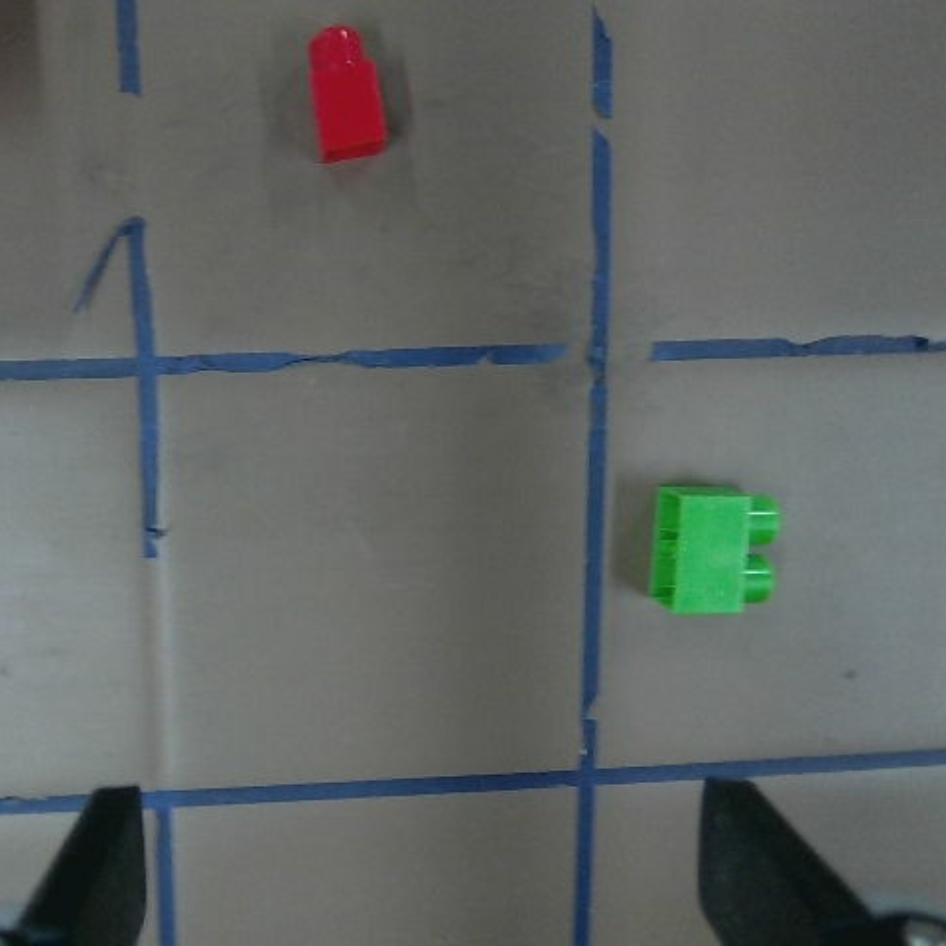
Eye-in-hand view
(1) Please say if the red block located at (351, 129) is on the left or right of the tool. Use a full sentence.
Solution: Aligning the TCP with the red block located at (351, 129) requires a shift to the left.
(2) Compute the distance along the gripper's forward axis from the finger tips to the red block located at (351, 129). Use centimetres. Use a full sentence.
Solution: The red block located at (351, 129) lies ahead of the gripper tips, along the gripper axis, by 29 cm.
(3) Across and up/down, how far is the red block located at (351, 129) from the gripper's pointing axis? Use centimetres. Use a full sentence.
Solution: In the end effector's frame, pointing the fingers straight at the red block located at (351, 129) calls for a shift of 1 cm to the left and 20 cm up.
